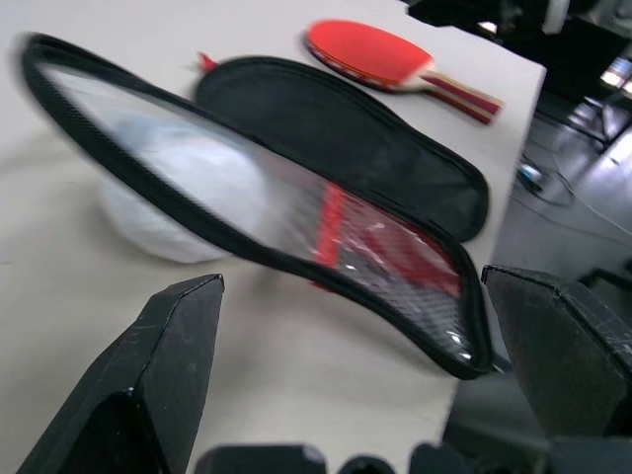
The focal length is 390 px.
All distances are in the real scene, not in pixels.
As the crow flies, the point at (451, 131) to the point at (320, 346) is 27.5 centimetres.
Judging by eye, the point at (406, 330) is 18.2 centimetres from the camera.
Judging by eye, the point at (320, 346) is 20.9 centimetres from the camera.
